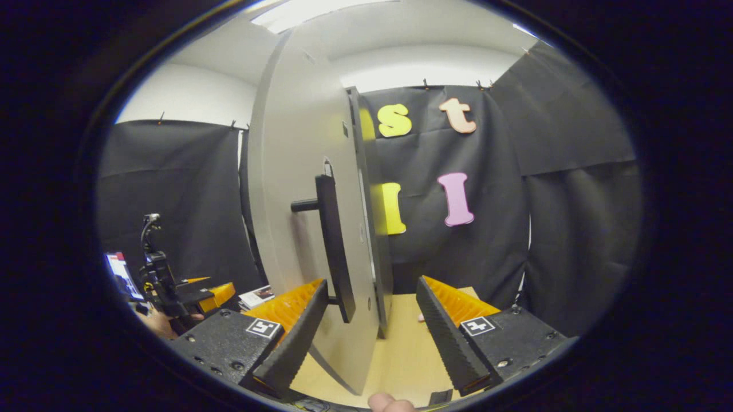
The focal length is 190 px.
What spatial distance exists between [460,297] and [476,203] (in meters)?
0.923

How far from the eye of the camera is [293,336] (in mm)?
68

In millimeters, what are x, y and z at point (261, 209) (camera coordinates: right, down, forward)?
(-78, -1, 119)

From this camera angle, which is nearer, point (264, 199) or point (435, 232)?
point (264, 199)

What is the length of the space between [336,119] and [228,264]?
3.522ft

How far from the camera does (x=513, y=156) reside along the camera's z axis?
75.6cm

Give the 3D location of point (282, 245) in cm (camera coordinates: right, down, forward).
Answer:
(-6.8, 3.1, 13.1)

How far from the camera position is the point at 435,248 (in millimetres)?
940

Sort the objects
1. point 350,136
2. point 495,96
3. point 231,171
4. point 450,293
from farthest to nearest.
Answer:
point 231,171
point 495,96
point 350,136
point 450,293

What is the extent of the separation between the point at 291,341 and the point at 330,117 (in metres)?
0.357

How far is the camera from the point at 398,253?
0.994 meters

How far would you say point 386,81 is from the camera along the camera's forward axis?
100.5 centimetres

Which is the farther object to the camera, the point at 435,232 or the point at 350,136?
the point at 435,232

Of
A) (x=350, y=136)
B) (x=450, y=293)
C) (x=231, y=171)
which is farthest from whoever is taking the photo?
(x=231, y=171)

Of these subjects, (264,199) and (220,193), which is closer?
(264,199)

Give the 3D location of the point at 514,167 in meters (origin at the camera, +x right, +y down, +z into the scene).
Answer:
(0.821, -0.275, 0.763)

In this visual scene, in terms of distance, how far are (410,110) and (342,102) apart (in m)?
0.762

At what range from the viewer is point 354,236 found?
37.2 centimetres

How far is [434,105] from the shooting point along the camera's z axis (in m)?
0.917

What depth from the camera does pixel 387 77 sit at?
1.001 m

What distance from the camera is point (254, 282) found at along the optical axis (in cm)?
98.0

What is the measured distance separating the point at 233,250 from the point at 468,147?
5.092 ft

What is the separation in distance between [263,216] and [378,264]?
422 millimetres
